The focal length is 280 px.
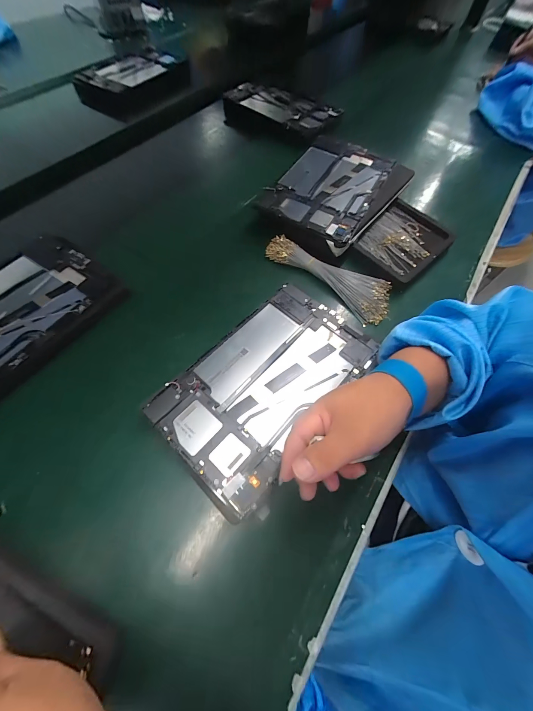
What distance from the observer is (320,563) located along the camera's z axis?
254 mm

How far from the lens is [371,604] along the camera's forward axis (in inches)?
9.41

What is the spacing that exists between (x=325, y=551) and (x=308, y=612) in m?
0.047

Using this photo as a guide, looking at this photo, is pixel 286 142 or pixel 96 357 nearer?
pixel 96 357

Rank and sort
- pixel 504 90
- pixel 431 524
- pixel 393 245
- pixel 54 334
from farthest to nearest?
pixel 504 90 > pixel 393 245 > pixel 54 334 > pixel 431 524

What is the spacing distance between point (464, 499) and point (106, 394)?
380 millimetres

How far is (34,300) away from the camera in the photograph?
35.0 centimetres

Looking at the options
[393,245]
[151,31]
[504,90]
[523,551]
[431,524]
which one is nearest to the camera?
[523,551]

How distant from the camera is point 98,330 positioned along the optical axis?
35.9cm

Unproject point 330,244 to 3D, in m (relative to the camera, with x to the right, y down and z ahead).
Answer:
(0.090, -0.156, 0.388)

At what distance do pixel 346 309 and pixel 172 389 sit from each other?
25.3 cm

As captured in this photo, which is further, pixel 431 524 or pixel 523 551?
pixel 431 524

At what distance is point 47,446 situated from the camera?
295 millimetres

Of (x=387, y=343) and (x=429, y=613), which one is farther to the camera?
(x=387, y=343)

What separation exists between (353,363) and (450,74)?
4.308ft

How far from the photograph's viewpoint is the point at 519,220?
2.512 ft

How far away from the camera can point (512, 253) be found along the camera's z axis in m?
0.905

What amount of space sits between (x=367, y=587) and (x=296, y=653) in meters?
0.079

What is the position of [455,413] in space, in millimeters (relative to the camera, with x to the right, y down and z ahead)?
(158, 48, 230)

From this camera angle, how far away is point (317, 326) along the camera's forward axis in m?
0.340

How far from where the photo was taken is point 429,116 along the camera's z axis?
1046 mm

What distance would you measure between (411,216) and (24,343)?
592 mm

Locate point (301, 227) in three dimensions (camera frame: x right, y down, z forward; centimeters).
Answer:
(5.0, -18.2, 39.1)
